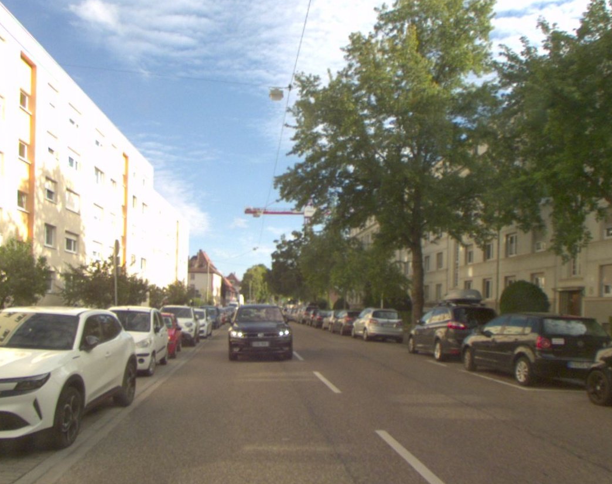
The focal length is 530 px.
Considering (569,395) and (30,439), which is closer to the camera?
(30,439)

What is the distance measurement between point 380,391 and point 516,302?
18.9m

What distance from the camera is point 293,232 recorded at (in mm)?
81009

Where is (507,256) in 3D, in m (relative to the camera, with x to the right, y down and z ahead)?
(14.10, 1.28, 40.47)

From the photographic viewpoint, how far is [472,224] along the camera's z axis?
99.4 feet

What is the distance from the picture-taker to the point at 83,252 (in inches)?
1405

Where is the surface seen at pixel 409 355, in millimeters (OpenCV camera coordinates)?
(3207, 3688, 17234)

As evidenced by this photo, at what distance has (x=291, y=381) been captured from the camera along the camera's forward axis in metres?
11.1

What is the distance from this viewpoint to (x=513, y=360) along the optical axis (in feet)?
36.5

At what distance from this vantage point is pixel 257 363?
48.0 ft

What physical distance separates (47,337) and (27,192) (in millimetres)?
24243

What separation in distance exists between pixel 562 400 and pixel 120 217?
133 ft

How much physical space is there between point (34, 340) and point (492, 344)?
9217 millimetres

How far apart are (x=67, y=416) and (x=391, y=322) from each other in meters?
20.1

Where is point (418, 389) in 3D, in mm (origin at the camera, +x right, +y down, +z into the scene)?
(2053, 2800, 10051)

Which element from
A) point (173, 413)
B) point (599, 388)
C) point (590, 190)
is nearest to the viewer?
point (173, 413)

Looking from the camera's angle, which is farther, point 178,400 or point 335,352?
point 335,352

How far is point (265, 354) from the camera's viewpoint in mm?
17228

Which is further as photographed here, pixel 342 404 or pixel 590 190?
pixel 590 190

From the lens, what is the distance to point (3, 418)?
467cm

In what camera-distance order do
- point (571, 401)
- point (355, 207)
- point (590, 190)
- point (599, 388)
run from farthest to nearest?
point (355, 207) > point (590, 190) > point (571, 401) > point (599, 388)

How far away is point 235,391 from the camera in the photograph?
10.0 metres

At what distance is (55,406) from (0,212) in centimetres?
2402
